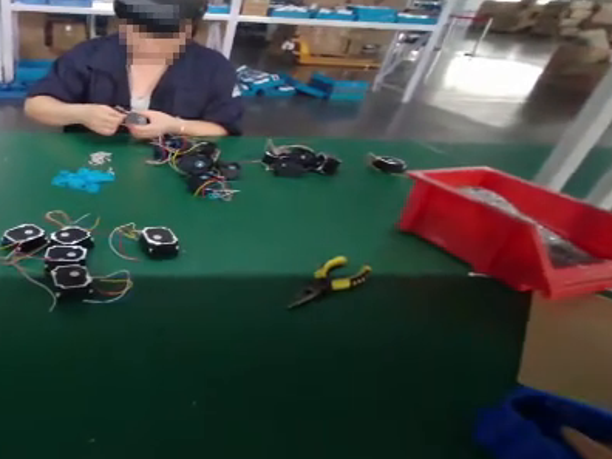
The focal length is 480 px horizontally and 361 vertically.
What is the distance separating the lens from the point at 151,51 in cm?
95.9

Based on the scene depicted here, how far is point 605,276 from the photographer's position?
2.539 ft

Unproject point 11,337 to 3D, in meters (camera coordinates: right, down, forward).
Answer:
(-0.293, 0.155, 0.444)

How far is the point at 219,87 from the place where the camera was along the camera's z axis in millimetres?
1113

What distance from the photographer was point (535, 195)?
2.922 feet

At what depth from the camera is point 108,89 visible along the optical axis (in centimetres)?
101.8

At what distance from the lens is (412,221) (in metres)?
0.848

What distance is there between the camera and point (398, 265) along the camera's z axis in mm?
757

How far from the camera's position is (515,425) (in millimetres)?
480

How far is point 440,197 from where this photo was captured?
0.798m
